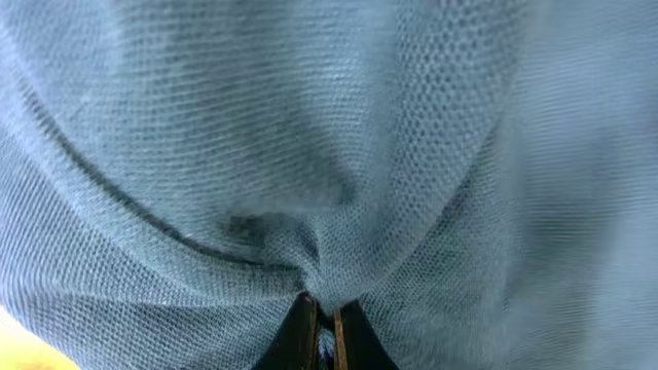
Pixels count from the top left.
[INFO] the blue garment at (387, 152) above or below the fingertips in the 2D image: above
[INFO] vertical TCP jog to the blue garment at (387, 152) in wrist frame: up: 45mm
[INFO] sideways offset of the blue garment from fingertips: right: 14mm
